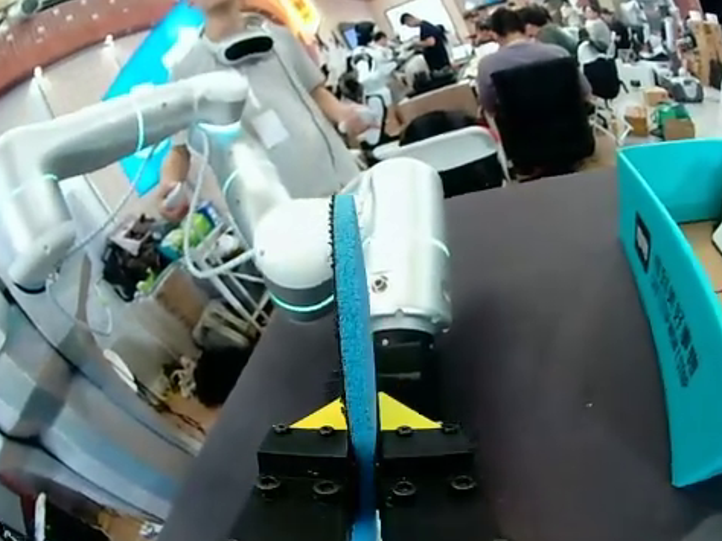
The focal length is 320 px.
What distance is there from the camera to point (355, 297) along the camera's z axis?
0.096 m

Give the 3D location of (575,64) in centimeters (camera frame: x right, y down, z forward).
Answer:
(95.8, -94.0, 98.3)

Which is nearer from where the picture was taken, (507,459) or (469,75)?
(507,459)

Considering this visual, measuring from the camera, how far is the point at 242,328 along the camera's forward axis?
1.957 m

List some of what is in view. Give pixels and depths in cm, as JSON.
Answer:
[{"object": "insole", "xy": [354, 313], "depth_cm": 9.5}]

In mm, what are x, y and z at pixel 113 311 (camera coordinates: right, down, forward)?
(-1839, 292, 1848)

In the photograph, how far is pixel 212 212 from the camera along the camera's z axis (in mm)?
1968

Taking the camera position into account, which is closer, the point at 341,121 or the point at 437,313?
the point at 437,313

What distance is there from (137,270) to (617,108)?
13.447 feet

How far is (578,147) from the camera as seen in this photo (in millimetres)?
1258

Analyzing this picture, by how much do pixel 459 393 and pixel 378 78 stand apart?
2.692 m

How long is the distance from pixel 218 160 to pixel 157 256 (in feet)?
5.709

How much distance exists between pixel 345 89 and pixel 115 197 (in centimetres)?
237.5

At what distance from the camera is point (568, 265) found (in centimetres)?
38.4

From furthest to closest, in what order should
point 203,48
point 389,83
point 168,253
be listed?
1. point 389,83
2. point 168,253
3. point 203,48

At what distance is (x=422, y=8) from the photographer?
15.799 feet

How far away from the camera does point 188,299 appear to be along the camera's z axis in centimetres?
186.0

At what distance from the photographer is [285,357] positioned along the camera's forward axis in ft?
1.746
